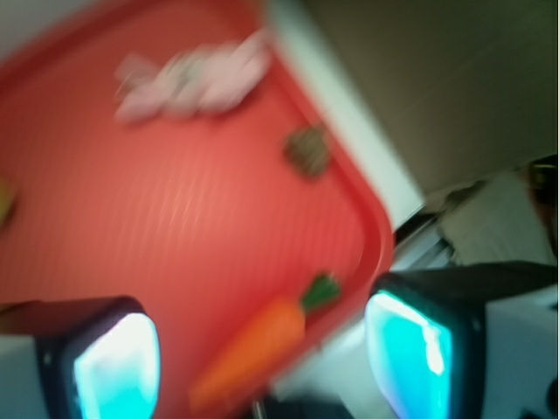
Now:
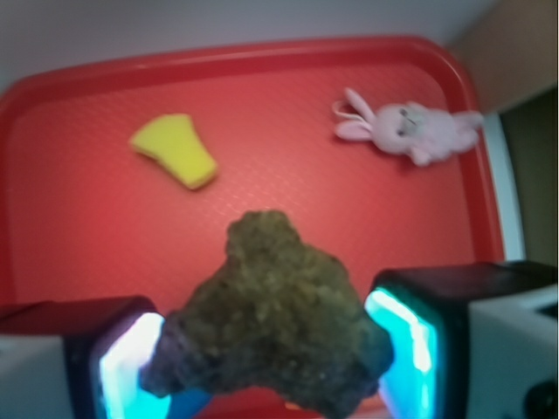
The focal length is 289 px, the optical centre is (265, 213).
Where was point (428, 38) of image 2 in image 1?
out of view
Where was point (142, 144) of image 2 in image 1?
out of view
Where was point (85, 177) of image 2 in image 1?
out of view
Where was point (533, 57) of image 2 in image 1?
out of view
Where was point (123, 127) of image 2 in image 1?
out of view
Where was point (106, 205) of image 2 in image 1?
out of view
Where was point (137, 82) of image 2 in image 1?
out of view
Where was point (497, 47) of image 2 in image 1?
out of view
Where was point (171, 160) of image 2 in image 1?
out of view
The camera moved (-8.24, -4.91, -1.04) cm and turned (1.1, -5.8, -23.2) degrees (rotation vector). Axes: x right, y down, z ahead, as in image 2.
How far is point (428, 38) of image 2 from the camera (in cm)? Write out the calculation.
Match in image 1: out of view, so can't triangulate
Estimated depth ≈ 23.0 cm
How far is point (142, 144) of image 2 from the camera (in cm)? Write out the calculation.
Match in image 1: out of view, so can't triangulate
Estimated depth ≈ 21.4 cm
